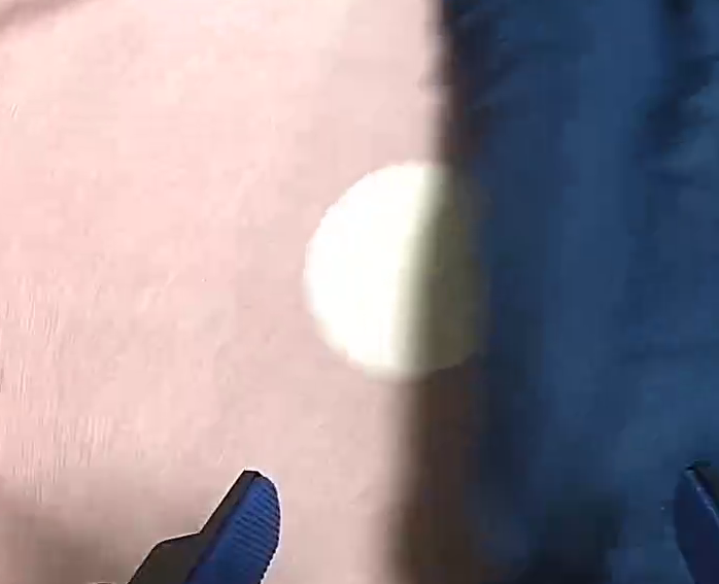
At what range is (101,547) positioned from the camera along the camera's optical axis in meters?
0.18

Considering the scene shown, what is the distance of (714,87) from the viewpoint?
0.18m

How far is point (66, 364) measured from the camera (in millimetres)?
189

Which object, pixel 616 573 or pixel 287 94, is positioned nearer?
pixel 616 573

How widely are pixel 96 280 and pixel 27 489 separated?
0.07 meters

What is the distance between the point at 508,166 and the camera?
176mm

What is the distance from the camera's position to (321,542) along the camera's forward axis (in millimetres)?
187

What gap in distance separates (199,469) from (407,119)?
13.8cm

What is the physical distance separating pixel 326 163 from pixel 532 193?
7.6cm

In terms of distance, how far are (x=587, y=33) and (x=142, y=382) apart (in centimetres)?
17.8

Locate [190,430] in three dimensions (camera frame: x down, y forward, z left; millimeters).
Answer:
(42, 189, 54)

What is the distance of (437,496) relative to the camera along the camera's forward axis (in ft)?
0.65

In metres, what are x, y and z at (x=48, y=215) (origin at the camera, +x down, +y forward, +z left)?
(-0.025, 0.192, 0.104)

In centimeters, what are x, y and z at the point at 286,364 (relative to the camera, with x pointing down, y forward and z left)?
(2.2, 19.7, 2.3)

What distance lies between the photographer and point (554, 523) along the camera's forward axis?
0.15 metres

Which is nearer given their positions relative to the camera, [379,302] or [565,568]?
[565,568]

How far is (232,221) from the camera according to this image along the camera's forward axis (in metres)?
0.21

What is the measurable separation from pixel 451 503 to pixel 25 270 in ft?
0.53

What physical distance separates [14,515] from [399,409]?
0.13 meters

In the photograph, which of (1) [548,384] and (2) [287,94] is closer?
(1) [548,384]

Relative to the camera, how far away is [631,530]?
14.4cm
